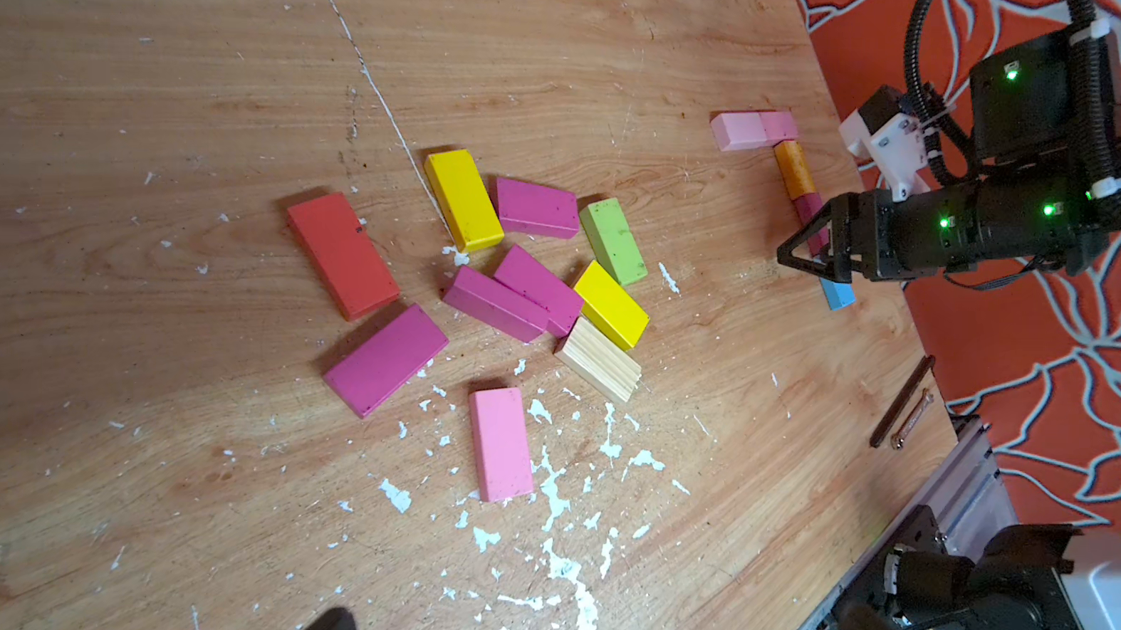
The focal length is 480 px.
How far would I have to move to get from the green block at (x=612, y=238) to the red block at (x=341, y=255) in a straight line, in cm? Answer: 18 centimetres.
Which has more distance from the camera: the lone magenta block at (x=385, y=357) or the light pink bar? Answer: The light pink bar.
How wide do my fingers need to spread to hold the light pink block at (x=501, y=443), in cm? Answer: 3 centimetres.
what's the real distance the light pink block at (x=501, y=443) to the loose building blocks at (x=543, y=290)
I need it in cm. Answer: 10 centimetres.
